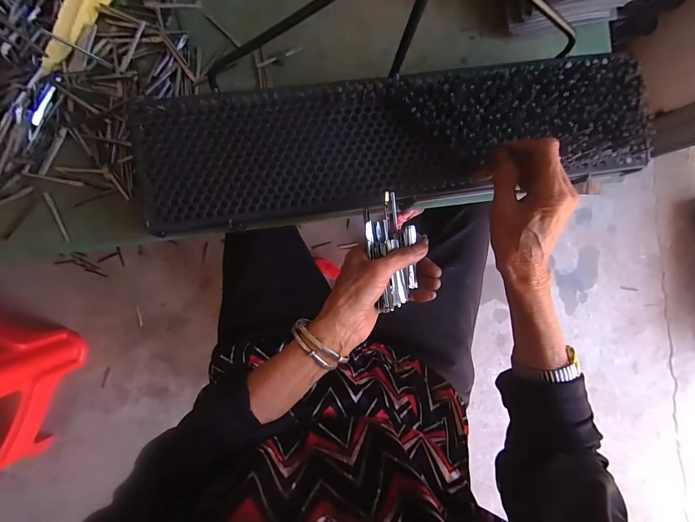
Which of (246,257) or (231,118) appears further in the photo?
(246,257)

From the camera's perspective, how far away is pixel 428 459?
0.951 ft

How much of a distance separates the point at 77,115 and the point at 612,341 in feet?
5.30

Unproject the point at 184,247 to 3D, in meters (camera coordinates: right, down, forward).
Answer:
(-0.522, -0.044, 0.982)

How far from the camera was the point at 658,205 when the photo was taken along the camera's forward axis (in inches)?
47.53

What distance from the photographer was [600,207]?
3.878 ft

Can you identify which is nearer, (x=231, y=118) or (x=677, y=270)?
(x=231, y=118)

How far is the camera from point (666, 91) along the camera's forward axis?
3.373 feet

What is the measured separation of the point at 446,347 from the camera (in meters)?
0.45

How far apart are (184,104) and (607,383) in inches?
61.87

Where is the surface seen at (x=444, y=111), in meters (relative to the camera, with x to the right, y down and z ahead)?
(0.107, -0.166, 0.340)

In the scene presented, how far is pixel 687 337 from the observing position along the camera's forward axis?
1.16 m

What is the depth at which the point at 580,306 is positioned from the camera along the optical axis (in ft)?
3.64

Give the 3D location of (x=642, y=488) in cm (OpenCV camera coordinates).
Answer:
(107.1, 82.2, 110.8)

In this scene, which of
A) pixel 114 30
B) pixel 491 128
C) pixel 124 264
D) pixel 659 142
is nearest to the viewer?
pixel 491 128

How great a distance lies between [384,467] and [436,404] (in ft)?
0.50

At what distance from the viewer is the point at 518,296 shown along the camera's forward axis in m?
0.31

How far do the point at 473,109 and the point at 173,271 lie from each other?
970mm

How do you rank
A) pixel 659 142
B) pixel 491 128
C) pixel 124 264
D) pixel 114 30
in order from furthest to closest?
1. pixel 659 142
2. pixel 124 264
3. pixel 114 30
4. pixel 491 128

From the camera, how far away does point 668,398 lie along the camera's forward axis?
115.6 centimetres

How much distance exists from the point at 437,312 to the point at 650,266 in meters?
1.21

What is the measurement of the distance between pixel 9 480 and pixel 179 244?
889 millimetres

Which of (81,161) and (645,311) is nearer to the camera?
(81,161)
